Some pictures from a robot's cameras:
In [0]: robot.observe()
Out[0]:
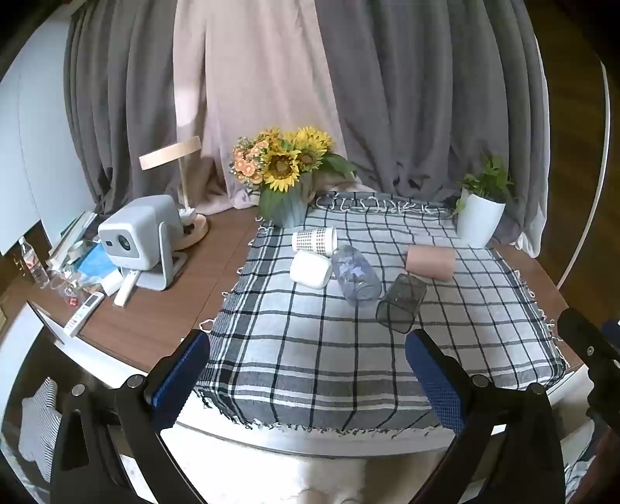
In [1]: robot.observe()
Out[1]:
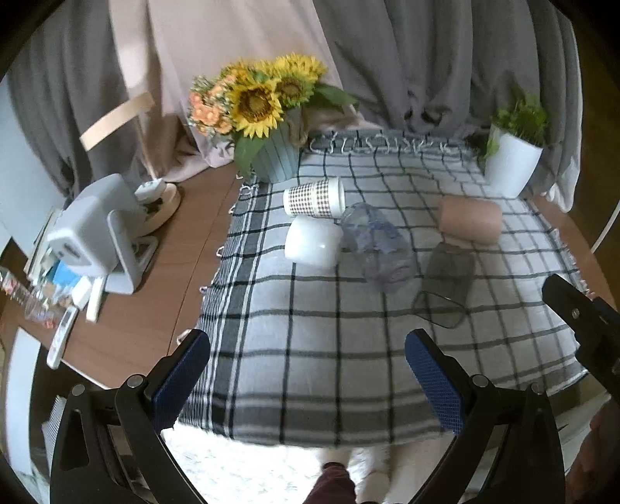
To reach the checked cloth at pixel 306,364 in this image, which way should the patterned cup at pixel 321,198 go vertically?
down
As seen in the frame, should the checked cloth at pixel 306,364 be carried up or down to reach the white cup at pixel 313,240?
up
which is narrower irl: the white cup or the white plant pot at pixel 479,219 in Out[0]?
the white cup
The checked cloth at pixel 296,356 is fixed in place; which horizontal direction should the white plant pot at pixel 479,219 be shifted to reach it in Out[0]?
left
